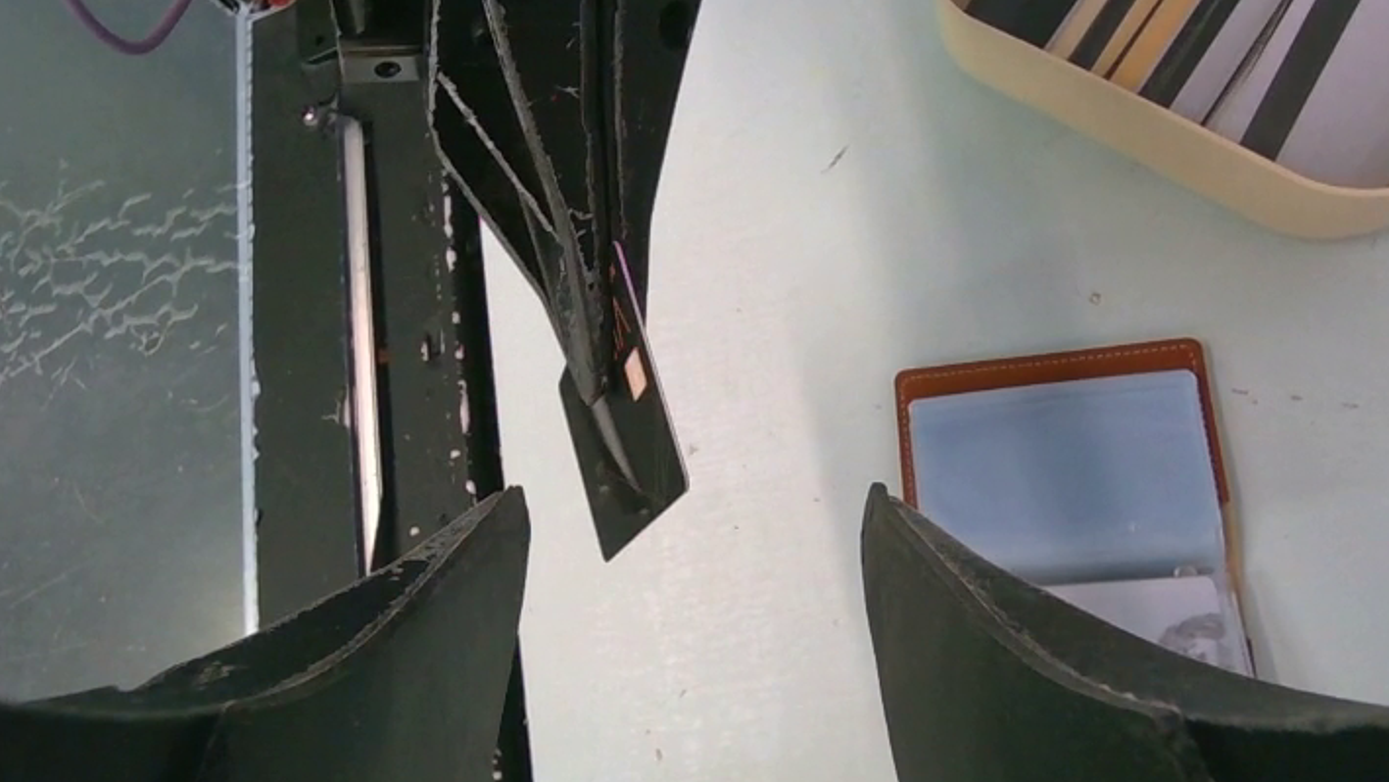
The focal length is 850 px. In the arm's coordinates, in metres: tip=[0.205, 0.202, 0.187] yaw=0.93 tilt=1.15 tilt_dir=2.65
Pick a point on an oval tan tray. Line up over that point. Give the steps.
Oval tan tray: at (1319, 210)
Where the gripper would land: (843, 567)
Gap right in the picture ~ 0.157 m
Gap up in the picture ~ 0.104 m
Picture right, in the arm's axes = (cos(yaw), sin(yaw)) = (cos(0.93), sin(0.93)) = (0.598, 0.802)
Picture up, in the arm's axes = (-sin(yaw), cos(yaw)) = (-0.802, 0.598)
Move = gap right * picture right + gap up * picture up = 0.157 * (0.598, 0.802) + 0.104 * (-0.802, 0.598) = (0.010, 0.188) m
New position = tip + move = (0.205, 0.202) + (0.010, 0.188) = (0.215, 0.390) m
Length of the move = sqrt(0.010**2 + 0.188**2) = 0.188 m
Lined up to begin with (within 0.02 m)? 0.188 >= 0.02, so no
